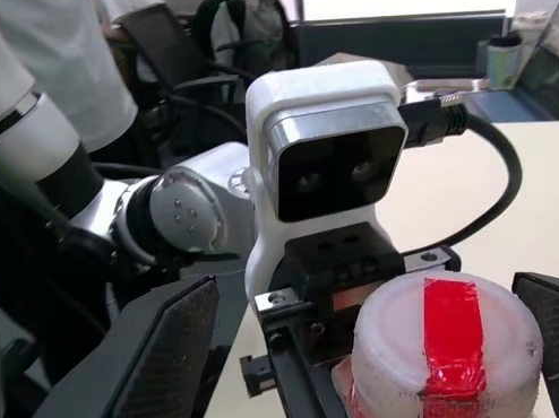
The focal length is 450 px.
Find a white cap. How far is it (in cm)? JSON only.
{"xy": [390, 369], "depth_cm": 8.6}
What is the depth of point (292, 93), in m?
0.131
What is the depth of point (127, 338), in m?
0.069
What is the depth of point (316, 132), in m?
0.128
